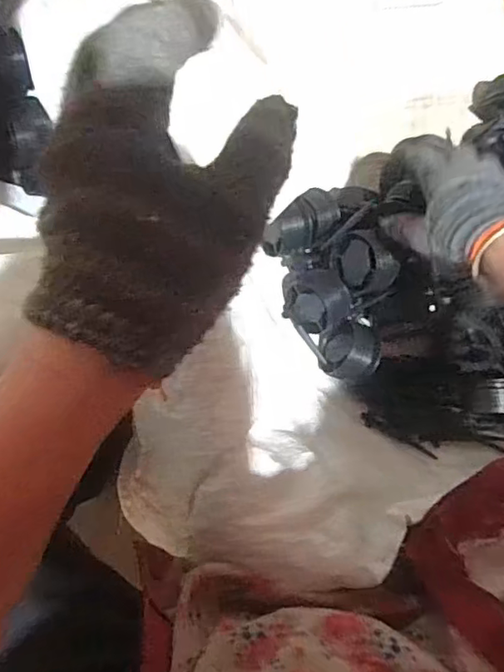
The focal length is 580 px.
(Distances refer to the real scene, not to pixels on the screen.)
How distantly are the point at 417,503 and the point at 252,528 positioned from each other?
0.142 m

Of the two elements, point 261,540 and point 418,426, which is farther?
point 418,426

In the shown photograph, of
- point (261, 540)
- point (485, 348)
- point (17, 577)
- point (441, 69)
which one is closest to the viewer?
point (17, 577)

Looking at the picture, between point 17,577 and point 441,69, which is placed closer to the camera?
point 17,577

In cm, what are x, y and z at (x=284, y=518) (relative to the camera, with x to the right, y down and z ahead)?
(2.2, 13.6, 43.3)

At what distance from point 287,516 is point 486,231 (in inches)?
9.83

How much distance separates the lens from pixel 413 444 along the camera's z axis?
57.8 cm

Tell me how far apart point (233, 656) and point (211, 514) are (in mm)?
103

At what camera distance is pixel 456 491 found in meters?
0.483

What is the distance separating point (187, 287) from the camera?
180mm

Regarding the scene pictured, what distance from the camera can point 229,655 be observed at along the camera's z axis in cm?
36.5

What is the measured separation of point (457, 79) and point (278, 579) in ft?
1.856

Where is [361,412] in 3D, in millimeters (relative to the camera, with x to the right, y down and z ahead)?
(105, 76, 587)

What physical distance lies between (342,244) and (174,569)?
0.331 m

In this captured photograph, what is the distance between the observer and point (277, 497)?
1.430ft

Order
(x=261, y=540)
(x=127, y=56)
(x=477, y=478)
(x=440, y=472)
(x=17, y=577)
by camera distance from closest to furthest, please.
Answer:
(x=127, y=56), (x=17, y=577), (x=261, y=540), (x=477, y=478), (x=440, y=472)

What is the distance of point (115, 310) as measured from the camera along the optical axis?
172 millimetres

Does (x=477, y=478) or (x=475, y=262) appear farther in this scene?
(x=477, y=478)

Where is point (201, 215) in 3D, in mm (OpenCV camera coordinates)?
(-16, -37, 179)

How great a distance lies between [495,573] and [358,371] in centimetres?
20.3

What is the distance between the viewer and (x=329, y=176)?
2.130 ft

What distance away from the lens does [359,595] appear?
1.504ft

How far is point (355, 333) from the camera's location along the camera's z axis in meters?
0.571
